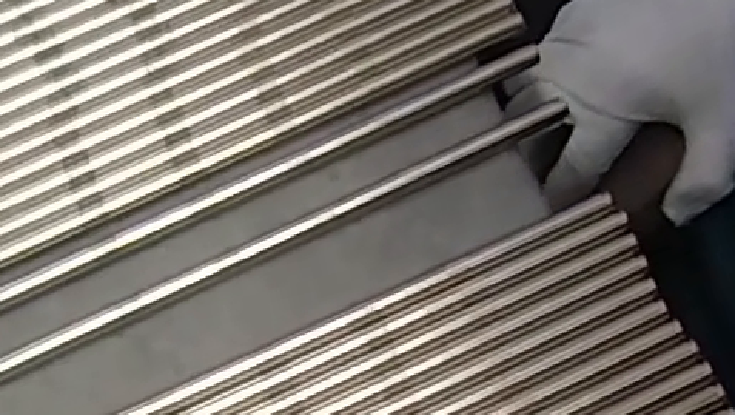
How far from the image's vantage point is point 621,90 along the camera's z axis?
375mm

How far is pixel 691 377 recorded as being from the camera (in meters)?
0.305

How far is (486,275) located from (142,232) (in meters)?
0.115

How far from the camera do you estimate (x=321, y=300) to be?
313 mm

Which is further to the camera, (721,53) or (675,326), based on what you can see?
(721,53)

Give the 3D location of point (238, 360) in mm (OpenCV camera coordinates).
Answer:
(-42, 49, 306)

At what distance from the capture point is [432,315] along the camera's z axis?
1.014 ft

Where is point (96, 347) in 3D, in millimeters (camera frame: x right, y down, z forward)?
(-88, 46, 309)

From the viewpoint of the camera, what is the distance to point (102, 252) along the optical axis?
315mm

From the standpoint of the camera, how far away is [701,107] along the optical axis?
1.209ft

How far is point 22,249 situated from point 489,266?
0.507 feet

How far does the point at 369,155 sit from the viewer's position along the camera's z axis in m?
0.326

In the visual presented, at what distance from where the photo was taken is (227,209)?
0.322 meters

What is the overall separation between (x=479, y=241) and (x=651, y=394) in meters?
0.074

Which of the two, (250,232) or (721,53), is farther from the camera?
(721,53)

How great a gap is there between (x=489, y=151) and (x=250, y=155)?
0.082 metres

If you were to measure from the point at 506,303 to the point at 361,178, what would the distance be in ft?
0.211

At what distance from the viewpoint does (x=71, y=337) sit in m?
0.308

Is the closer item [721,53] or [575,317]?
[575,317]

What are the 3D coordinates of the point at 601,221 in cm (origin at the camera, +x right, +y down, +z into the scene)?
(7.8, 0.5, 31.7)

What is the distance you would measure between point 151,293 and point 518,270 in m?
0.121
